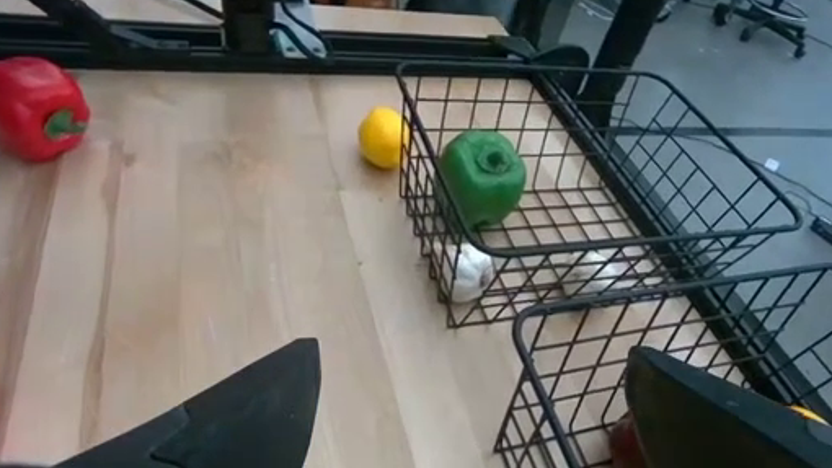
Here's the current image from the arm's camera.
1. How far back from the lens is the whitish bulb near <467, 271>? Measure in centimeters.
about 41.5 cm
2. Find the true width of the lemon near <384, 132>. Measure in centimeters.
about 4.9 cm
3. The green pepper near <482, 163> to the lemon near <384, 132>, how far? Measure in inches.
about 4.5 in
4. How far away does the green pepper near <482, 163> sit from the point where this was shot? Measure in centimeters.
about 45.4 cm
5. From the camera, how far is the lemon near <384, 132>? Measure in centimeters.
about 51.0 cm
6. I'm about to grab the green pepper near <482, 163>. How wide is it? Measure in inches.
about 2.6 in
